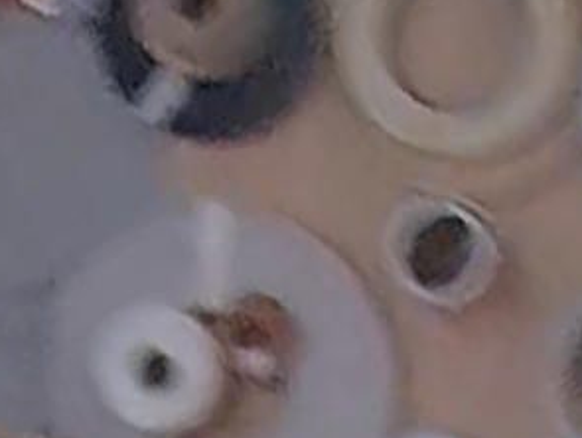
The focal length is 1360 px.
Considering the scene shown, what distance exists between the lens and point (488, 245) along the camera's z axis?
1.381 meters

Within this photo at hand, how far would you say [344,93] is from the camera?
4.979ft

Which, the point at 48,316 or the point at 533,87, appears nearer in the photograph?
the point at 533,87

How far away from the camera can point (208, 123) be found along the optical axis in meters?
1.564

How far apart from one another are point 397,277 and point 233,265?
290mm

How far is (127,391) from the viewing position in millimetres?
1509

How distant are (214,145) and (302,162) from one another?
104mm

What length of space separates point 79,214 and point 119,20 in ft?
0.831

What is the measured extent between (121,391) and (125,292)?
0.204 m

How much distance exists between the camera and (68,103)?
164.7 centimetres

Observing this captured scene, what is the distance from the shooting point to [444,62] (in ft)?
4.770

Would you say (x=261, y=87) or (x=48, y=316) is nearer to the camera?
(x=261, y=87)

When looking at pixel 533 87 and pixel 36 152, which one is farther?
pixel 36 152

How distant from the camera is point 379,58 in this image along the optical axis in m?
1.474

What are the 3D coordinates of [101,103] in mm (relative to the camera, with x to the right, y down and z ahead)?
(-221, -135, 1612)

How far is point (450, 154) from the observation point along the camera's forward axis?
1481 mm

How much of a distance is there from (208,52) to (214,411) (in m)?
0.406

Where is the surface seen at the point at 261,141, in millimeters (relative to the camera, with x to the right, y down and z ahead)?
(-34, -89, 1569)

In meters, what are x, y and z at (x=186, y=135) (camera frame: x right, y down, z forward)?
(-0.120, -0.096, 1.581)

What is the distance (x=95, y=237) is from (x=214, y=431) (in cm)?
27.8

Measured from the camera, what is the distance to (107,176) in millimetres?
1652
